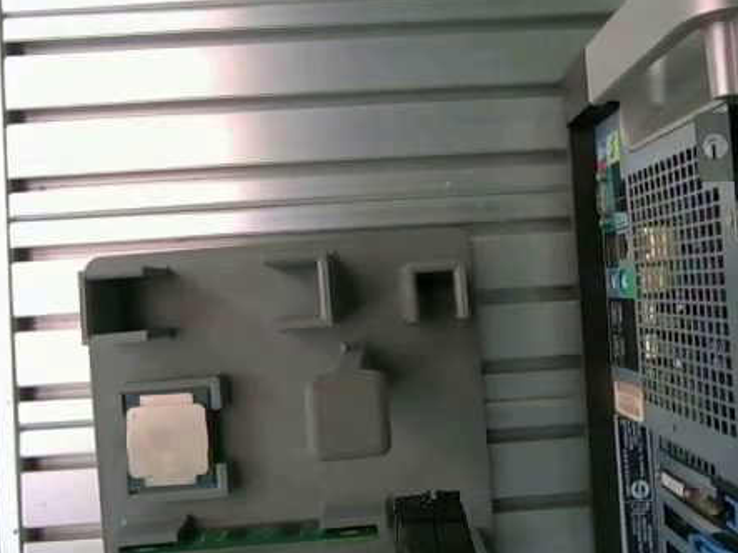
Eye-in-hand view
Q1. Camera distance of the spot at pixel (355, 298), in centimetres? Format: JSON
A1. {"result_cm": 37.4}

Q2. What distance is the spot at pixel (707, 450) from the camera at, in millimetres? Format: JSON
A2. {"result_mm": 258}

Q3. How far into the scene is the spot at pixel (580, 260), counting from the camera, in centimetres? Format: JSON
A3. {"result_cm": 36.1}

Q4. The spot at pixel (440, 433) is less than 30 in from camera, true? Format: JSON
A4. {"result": true}

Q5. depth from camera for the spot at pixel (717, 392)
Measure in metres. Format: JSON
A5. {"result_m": 0.250}

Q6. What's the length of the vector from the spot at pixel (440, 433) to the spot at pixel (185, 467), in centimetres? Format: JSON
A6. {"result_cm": 14.0}

